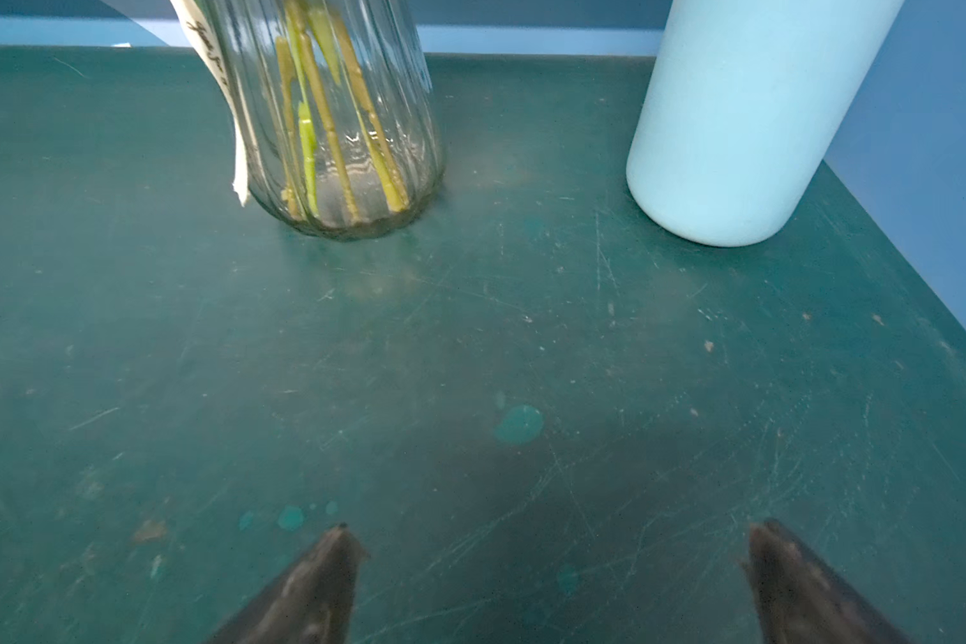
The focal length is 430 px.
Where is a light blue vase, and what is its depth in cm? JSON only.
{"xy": [780, 20], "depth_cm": 17.3}
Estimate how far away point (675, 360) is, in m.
0.208
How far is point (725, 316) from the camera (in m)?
0.227
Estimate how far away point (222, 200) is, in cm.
25.1
